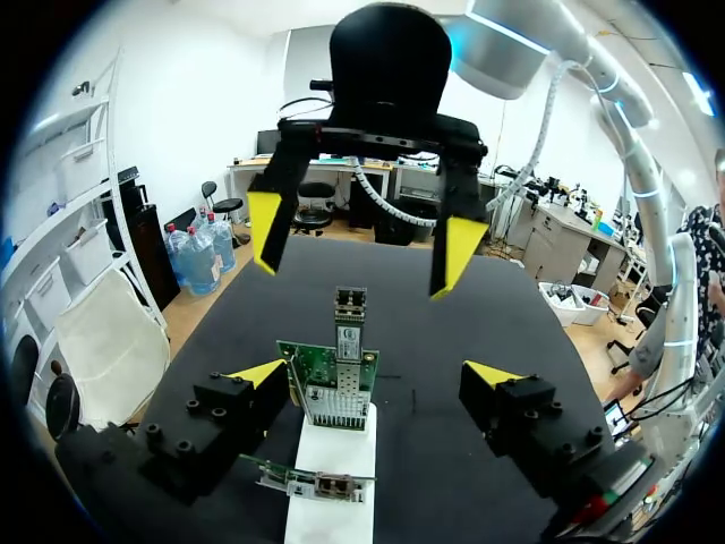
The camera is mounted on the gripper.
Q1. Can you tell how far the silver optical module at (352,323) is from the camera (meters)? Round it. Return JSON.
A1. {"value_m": 0.13}

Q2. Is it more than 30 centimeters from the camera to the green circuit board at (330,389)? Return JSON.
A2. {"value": false}

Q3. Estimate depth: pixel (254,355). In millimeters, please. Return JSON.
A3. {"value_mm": 290}

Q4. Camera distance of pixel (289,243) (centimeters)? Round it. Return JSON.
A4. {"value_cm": 56}

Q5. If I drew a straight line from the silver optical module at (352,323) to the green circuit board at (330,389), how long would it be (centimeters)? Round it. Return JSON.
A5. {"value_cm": 7}

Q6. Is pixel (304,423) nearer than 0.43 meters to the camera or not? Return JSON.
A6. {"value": true}

